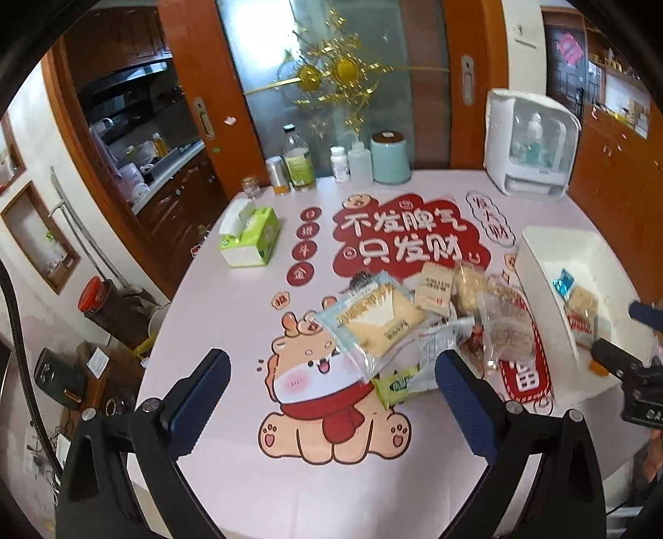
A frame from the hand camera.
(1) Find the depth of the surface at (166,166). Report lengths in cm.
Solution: 131.4 cm
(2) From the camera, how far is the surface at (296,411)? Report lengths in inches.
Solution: 12.8 in
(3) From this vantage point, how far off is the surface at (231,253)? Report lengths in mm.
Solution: 514 mm
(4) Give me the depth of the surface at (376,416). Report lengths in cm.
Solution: 30.4 cm
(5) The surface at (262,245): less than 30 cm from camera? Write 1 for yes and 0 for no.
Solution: 0
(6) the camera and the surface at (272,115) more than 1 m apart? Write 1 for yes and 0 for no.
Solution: 0
